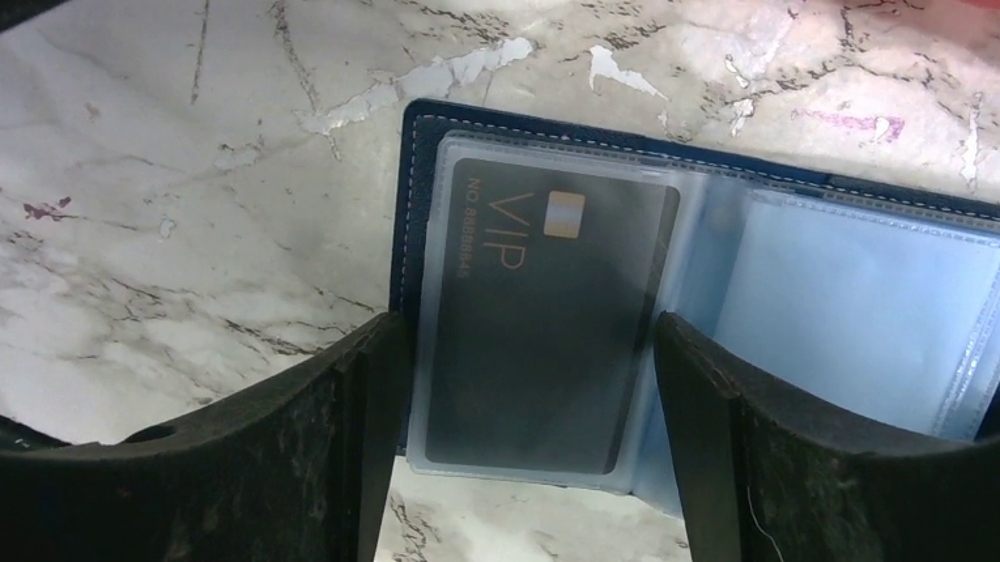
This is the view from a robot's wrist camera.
If the gripper wants to steer clear of the card holder @ (868, 284), which way should it move laterally? Answer: left
Reply with right or left: which side of the card holder @ (868, 284) is the black credit card @ (557, 241) on in the image? Answer: left
Against the card holder @ (868, 284), is the small pale square @ (565, 201) positioned right or left in this shot? Answer: left
Advancing 30mm: do the gripper fingertips pass the small pale square @ (565, 201)? Answer: yes
